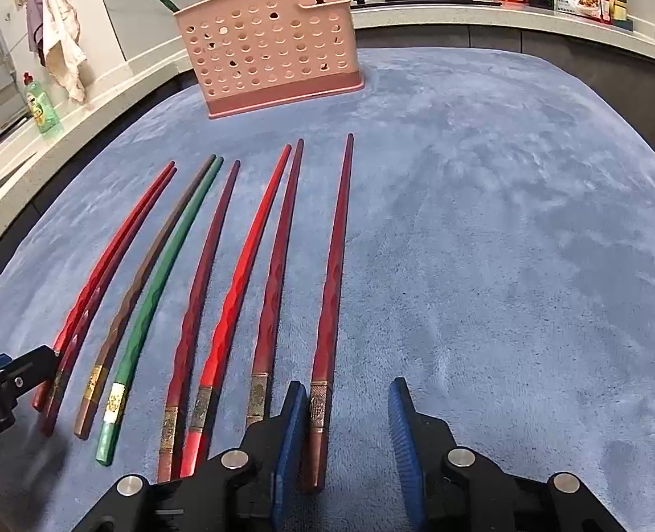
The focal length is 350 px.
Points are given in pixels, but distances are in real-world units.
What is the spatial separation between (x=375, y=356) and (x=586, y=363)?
0.09 meters

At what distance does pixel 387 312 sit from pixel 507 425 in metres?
0.07

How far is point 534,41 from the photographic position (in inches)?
22.13

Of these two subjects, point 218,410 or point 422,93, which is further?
point 422,93

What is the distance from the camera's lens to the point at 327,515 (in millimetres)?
94

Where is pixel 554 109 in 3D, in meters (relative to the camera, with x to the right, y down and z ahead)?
(0.212, -0.158, 0.264)

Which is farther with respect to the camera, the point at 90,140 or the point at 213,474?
the point at 90,140

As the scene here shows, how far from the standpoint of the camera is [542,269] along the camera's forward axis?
0.14 metres

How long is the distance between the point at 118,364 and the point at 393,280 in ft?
0.47

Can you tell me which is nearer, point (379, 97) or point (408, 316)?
point (408, 316)

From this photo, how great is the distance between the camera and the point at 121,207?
0.28 meters

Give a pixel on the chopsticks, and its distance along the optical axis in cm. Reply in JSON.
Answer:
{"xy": [197, 287], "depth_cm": 17.3}

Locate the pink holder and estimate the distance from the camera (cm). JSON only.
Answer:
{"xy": [273, 60], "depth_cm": 32.8}

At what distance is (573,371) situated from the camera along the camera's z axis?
108mm

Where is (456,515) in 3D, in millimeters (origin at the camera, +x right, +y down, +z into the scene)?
(26, 51, 56)

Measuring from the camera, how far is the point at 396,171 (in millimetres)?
218

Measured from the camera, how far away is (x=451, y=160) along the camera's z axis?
21.8 cm

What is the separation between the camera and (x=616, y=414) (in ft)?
0.30

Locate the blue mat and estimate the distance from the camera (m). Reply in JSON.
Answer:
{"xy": [518, 265], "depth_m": 0.149}

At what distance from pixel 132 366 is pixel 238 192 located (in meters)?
0.14
